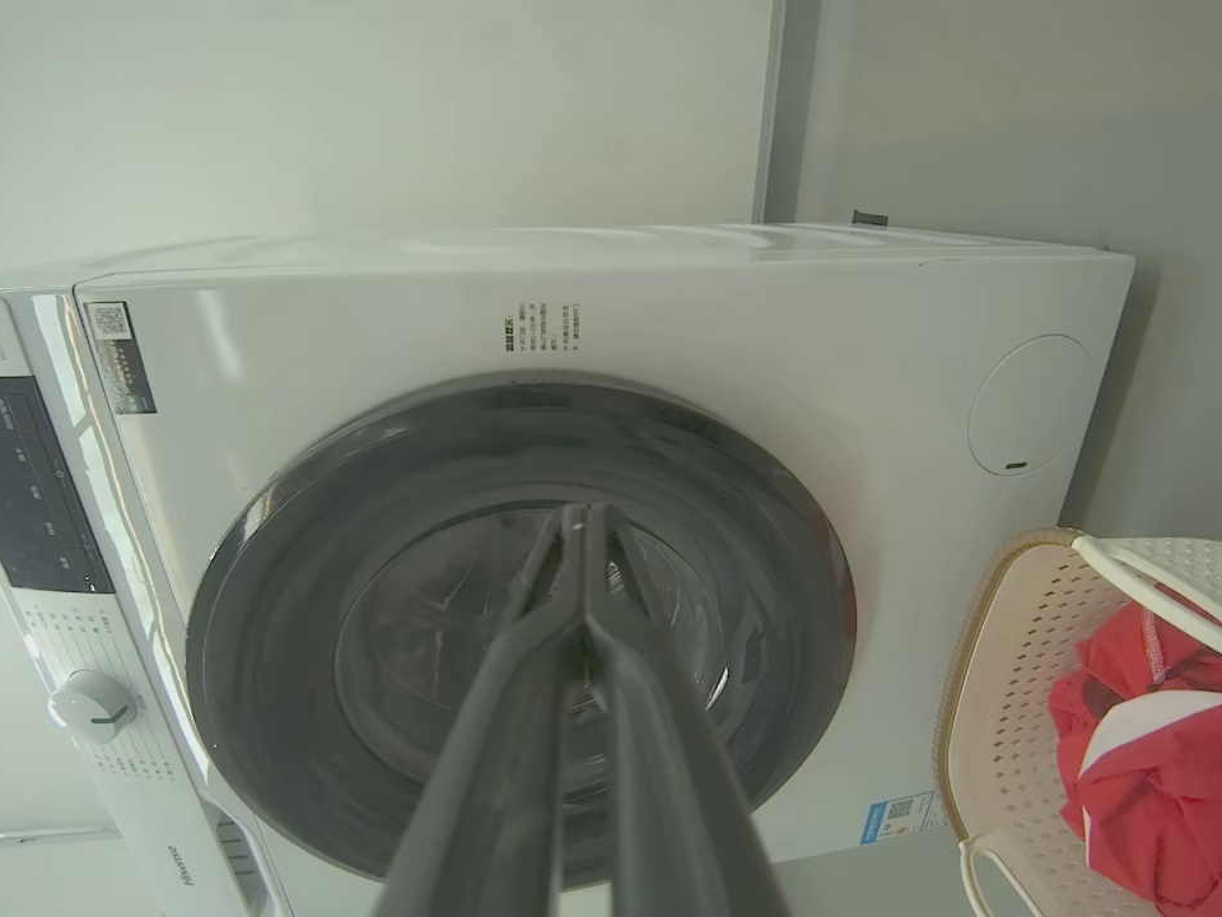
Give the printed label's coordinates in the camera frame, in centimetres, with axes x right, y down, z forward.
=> (30.9, 33.5, 66.9)
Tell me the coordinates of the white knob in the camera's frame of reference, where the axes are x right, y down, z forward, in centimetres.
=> (-41.8, 15.7, 48.4)
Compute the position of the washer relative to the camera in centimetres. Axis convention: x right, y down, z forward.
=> (-22.4, -5.0, 40.5)
